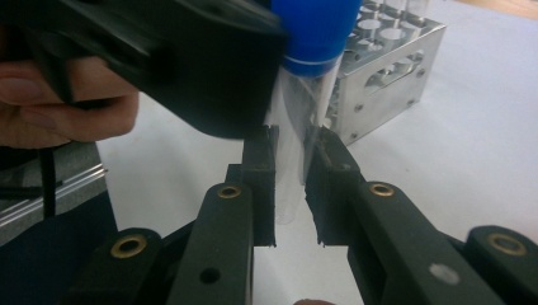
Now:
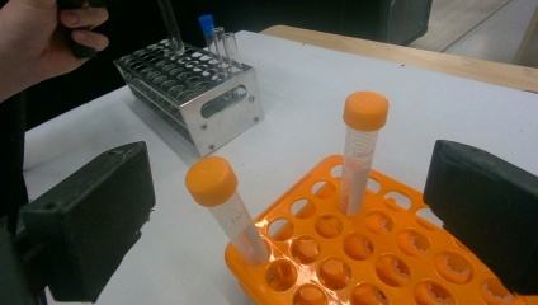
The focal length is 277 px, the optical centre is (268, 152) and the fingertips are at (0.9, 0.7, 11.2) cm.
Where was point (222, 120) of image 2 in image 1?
[380, 99]
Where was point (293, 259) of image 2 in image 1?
out of view
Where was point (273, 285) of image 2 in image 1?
out of view
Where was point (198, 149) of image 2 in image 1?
[340, 137]
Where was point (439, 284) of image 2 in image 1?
out of view
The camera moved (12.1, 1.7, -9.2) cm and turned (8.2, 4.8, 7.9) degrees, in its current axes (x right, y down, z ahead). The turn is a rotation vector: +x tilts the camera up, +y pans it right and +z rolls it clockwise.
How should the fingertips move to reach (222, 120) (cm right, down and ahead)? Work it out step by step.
Match in image 1: (380, 99)
Lens distortion: small
With the camera's turn undone = (380, 99) rotated by (-8.2, -4.8, -7.9) degrees = (347, 128)
Shift in x = 347 - 222 = 125 px
Pixels from centre = 347 - 268 = 79 px
Depth = (focal length × move right - pixels from centre × move ahead) / shift = (277 × 12.1 - 79 × (-9.2)) / 125 = (3351.7 - (-726.8)) / 125 = 4078.5 / 125 = 32.6 cm
Right of the camera = (x - centre x) × depth / focal length = (222 - 268) × 32.6 / 277 = -5.4 cm
Down from the camera = (y - centre y) × depth / focal length = (120 - 152) × 32.6 / 277 = -3.8 cm
From the fingertips = (right, down, depth) - fingertips = (-5.4, -3.8, 32.6) - (0.9, 0.7, 11.2) = (-6.3, -4.5, 21.4) cm
Between the fingers? no
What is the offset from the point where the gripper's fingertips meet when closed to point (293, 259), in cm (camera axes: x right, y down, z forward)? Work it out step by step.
Match in image 1: out of view, so can't triangulate
Depth ≈ 16.9 cm
Right of the camera = (x - centre x) × depth / focal length = (293 - 268) × 16.9 / 277 = 1.5 cm
Down from the camera = (y - centre y) × depth / focal length = (259 - 152) × 16.9 / 277 = 6.5 cm
From the fingertips = (right, down, depth) - fingertips = (1.5, 6.5, 16.9) - (0.9, 0.7, 11.2) = (0.6, 5.8, 5.7) cm
Between the fingers? no
